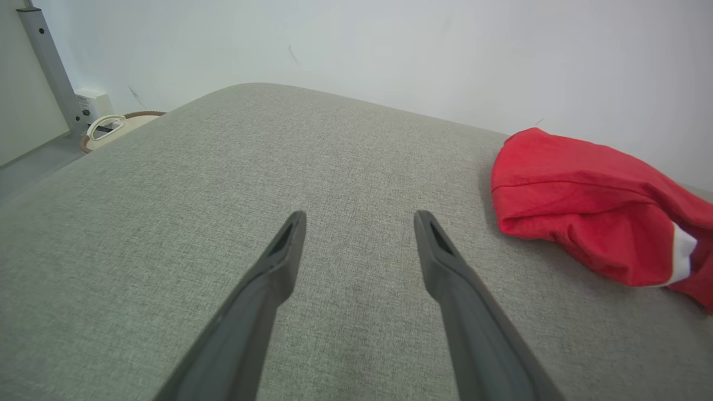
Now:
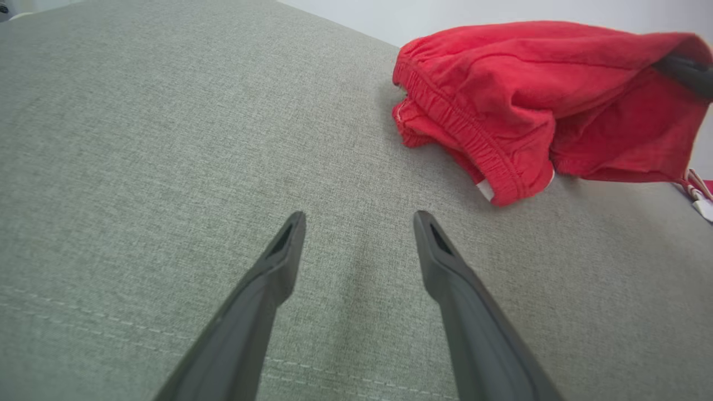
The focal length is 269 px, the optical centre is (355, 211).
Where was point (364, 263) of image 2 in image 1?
[437, 372]
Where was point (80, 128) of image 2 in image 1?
[176, 255]
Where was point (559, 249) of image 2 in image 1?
[635, 330]
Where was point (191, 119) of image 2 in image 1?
[266, 235]
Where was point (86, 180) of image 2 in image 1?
[186, 307]
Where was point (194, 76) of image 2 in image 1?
[263, 189]
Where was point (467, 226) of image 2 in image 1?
[534, 317]
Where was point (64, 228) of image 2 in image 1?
[171, 355]
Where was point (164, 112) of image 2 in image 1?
[243, 231]
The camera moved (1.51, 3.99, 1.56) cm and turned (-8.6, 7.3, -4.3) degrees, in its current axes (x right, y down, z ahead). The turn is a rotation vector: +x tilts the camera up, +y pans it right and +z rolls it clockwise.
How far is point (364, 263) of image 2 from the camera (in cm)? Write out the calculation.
In image 1: (437, 372)
Lens distortion: small
Without the rotation = (437, 372) rotated by (8.6, -7.3, 4.3) degrees = (387, 322)
Shift in y = 322 - 263 = 59 px
Pixels from centre = 322 - 211 = 111 px
Depth = (focal length * move down - pixels from centre * move ahead) / shift = (269 * 3.99 - 111 * 1.56) / 59 = (1073.31 - 173.16) / 59 = 900.15 / 59 = 15.3 cm
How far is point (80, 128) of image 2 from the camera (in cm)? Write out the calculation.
In image 1: (176, 255)
Lens distortion: too large to triangulate
Depth: about 13.9 cm
